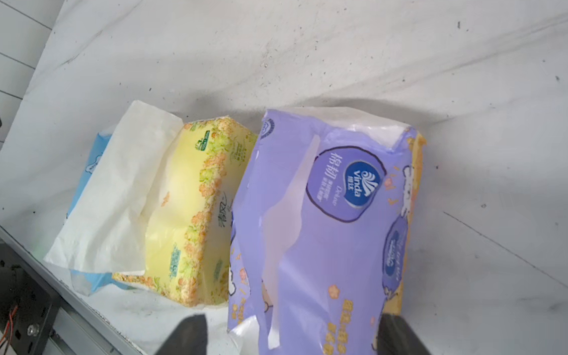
[request] Checking: how far is point column 212, row 99 from my camera right now? Roughly is fine. Tell me briefly.
[reply] Roughly 33 centimetres.
[request] is point column 340, row 180 behind point column 81, row 9 depth-wise
[reply] no
[request] How far off is point column 520, row 270 from whoever took this picture? Roughly is fine. Tell me briefly.
[reply] About 17 centimetres from the camera.
[request] what is distance between point column 81, row 9 and point column 536, row 252
Roughly is fine. Tell me briefly.
[reply] They're about 70 centimetres apart.
